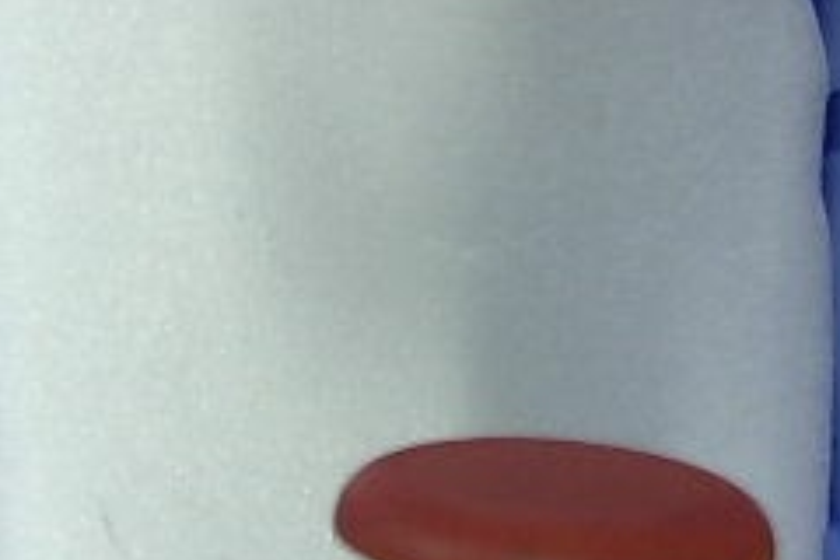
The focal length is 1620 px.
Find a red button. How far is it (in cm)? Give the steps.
Location: (547, 547)
Endpoints: (355, 547), (771, 547)
Size in the image = 771 - 355 = 416 px
Real size: about 3.4 cm
Depth = focal length * real size / size in the image = 1620 * 3.4 / 416 = 13.2 cm
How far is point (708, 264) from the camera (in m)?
0.31
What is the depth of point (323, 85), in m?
0.31
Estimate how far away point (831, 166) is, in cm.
30.4
